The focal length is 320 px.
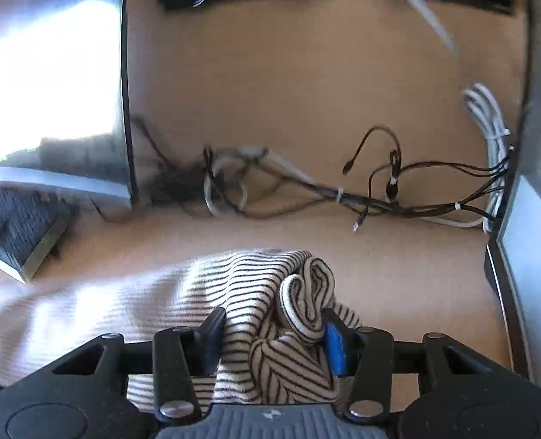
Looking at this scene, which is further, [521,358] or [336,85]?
[336,85]

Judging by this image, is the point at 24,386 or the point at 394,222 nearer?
the point at 24,386

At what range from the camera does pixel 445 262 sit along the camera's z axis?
0.34m

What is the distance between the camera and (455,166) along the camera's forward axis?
0.35 meters

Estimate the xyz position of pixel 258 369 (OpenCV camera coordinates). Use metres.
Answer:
(-0.004, 0.055, 0.110)

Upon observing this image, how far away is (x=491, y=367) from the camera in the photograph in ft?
0.20

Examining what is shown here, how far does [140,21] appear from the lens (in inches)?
17.59

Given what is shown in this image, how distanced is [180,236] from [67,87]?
238mm

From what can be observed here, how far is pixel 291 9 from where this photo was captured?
35.7 cm

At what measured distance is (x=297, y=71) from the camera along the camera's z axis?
1.292 ft

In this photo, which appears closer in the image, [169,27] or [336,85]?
[336,85]

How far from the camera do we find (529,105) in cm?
22.9

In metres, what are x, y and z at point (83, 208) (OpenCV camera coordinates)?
(-0.315, -0.024, 0.485)

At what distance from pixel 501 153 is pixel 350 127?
19.7cm

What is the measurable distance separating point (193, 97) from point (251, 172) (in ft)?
0.51

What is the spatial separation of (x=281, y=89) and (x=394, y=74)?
0.15 m

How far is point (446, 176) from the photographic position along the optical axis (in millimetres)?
366

